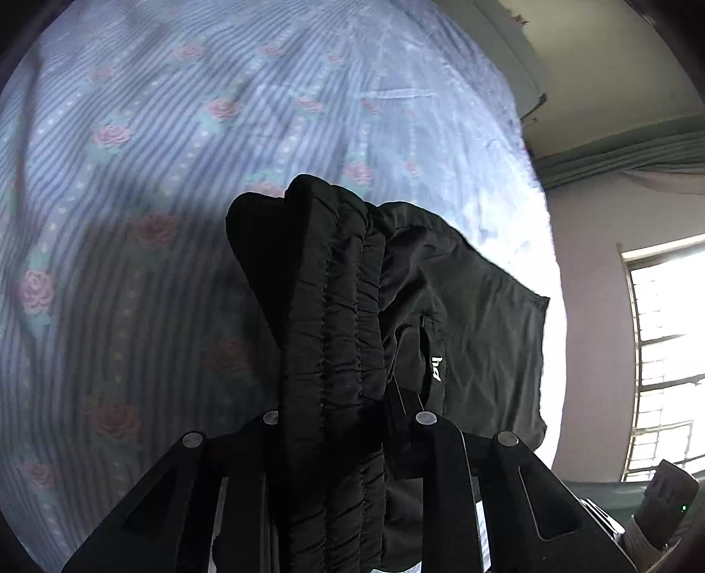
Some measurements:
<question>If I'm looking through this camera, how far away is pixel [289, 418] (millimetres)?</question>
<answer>About 73 mm.</answer>
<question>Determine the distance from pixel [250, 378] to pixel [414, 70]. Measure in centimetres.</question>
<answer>About 45.2 cm.</answer>
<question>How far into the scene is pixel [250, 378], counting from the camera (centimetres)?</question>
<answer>About 12.2 cm.</answer>
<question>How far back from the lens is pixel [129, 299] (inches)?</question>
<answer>About 3.6 in.</answer>
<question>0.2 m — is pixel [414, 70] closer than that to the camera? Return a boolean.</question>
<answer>False</answer>
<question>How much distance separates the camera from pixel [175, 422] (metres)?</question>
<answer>About 0.095 m.</answer>
